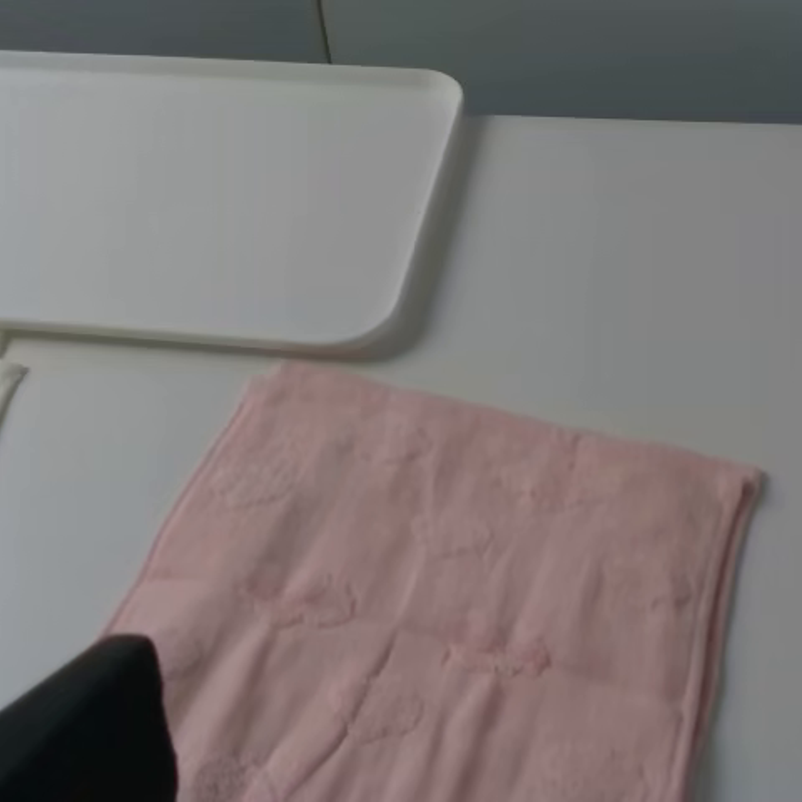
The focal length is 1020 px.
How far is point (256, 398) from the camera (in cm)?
47.0
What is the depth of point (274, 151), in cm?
58.4
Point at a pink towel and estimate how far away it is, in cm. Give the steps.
Position in the image: (405, 597)
Edges: (147, 561), (714, 682)
Size in the image = sqrt((714 - 147)^2 + (682 - 561)^2) = 580 px
Real size ≈ 23.1 cm
Depth = focal length * real size / size in the image = 1020 * 23.1 / 580 = 40.6 cm
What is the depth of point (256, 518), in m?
0.429
